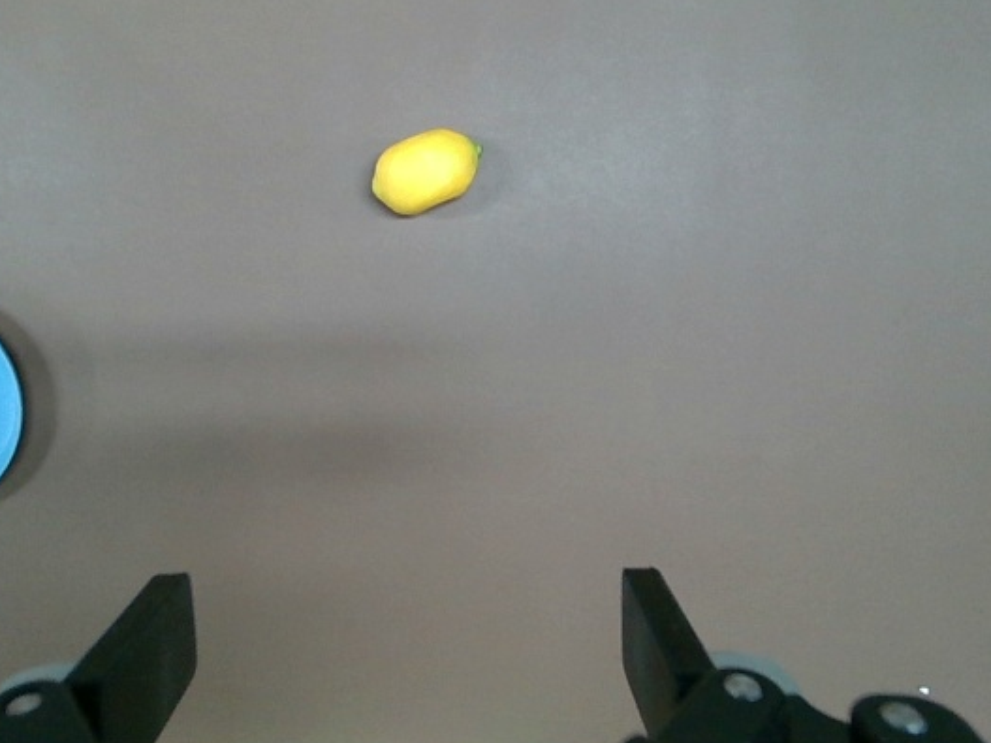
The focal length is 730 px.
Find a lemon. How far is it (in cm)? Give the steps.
Pixel: (429, 166)
Edges: (373, 193), (480, 147)
Apparent size = √((480 - 373)² + (193 - 147)²) = 116 px
True size ≈ 9.3 cm
Depth = focal length × true size / apparent size = 730 × 9.3 / 116 = 58.5 cm
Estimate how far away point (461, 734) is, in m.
0.68
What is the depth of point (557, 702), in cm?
67.4
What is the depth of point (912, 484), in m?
0.65
